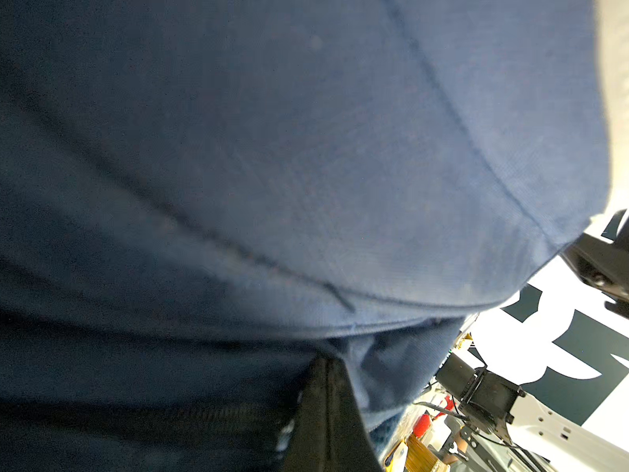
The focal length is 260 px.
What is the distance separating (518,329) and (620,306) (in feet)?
2.173

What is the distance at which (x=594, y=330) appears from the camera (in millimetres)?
593

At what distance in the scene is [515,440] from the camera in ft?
1.374

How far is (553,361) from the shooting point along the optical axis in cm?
65.3

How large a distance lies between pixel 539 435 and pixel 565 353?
37.3 cm

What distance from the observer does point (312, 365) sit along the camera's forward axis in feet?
0.301

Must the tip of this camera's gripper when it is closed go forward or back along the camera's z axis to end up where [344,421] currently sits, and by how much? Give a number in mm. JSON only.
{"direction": "back", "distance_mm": 29}

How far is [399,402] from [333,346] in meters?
0.044

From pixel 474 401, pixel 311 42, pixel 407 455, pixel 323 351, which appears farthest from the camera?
pixel 407 455

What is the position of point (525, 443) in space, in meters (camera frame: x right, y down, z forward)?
(0.328, 0.301, 0.408)

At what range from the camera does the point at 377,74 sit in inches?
1.76

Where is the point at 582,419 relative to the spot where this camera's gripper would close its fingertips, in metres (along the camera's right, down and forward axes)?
(0.639, 0.361, 0.527)

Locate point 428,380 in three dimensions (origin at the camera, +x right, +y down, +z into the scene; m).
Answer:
(0.051, 0.060, 0.119)

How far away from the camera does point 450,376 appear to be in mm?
511

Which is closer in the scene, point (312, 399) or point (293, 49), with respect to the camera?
point (293, 49)

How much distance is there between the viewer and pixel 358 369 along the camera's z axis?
0.105 metres

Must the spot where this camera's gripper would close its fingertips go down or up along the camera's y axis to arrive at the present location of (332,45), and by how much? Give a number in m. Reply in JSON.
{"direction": "up", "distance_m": 0.078}

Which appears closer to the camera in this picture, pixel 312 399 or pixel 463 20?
pixel 463 20

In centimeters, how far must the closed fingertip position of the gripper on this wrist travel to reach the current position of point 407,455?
92.2

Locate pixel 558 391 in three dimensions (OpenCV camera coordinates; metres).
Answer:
(0.610, 0.365, 0.652)

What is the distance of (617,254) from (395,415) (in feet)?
0.469

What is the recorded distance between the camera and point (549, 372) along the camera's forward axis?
2.167 feet

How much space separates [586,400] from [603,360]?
104 millimetres

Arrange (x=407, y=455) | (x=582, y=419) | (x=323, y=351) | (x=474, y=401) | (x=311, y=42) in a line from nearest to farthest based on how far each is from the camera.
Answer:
(x=311, y=42), (x=323, y=351), (x=474, y=401), (x=582, y=419), (x=407, y=455)

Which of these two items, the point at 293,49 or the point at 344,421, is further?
the point at 344,421

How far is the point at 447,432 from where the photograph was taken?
4.174 feet
